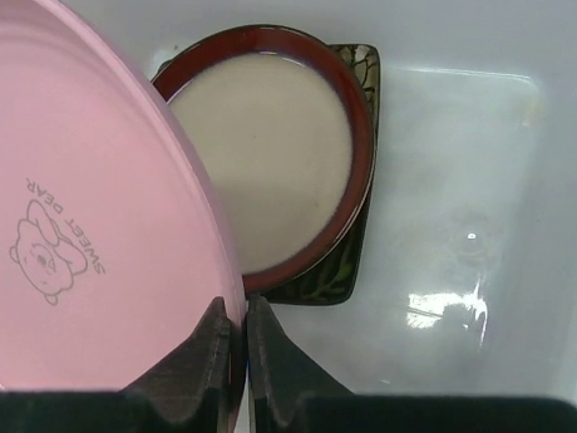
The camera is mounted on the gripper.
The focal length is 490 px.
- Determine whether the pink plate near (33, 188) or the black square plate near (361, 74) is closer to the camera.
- the pink plate
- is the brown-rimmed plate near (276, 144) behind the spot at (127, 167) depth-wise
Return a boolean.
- true
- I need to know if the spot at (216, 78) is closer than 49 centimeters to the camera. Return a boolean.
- true
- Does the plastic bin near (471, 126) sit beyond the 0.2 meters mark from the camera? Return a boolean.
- true
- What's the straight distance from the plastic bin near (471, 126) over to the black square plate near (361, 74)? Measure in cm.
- 8.4 centimeters
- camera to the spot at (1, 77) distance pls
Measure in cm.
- 15.9 centimeters
